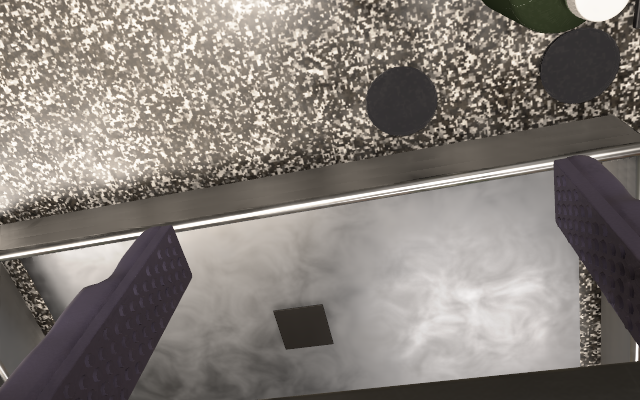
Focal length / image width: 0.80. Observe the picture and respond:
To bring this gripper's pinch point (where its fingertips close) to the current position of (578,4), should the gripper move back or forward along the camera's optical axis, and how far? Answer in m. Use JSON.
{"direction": "forward", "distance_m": 0.152}

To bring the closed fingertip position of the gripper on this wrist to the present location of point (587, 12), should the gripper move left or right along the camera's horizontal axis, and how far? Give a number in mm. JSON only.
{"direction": "right", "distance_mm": 149}

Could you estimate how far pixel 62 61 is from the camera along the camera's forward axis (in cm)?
57.3

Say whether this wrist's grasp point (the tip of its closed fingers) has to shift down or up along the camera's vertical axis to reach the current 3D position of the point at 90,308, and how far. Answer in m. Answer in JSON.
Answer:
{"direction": "down", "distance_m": 0.019}

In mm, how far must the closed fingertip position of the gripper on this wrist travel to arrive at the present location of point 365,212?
476

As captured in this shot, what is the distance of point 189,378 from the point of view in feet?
2.551

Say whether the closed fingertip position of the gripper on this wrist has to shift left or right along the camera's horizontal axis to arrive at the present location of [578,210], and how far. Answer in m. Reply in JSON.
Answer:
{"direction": "right", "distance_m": 0.050}

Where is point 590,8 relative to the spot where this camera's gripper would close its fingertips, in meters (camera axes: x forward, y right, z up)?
(0.152, 0.150, 0.121)

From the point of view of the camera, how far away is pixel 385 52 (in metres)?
0.539

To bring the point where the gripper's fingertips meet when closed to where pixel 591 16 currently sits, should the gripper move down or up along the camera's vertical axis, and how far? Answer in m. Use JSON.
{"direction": "up", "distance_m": 0.117}

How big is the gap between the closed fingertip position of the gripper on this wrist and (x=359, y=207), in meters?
0.473

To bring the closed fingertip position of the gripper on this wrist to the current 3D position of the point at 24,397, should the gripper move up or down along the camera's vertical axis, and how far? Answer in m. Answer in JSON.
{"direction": "down", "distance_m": 0.031}

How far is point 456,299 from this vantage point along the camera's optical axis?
0.672 meters

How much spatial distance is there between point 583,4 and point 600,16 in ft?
0.043

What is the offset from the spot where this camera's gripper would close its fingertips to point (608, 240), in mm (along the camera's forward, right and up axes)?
(-44, 50, -2)

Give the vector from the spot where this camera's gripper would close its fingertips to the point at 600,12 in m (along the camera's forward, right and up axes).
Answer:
(0.153, 0.156, 0.118)

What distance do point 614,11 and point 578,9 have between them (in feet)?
0.068

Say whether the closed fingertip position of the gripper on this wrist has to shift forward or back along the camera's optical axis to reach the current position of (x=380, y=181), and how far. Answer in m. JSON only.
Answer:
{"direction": "forward", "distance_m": 0.372}

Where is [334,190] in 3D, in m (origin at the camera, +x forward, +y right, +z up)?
(0.530, 0.015, 0.010)
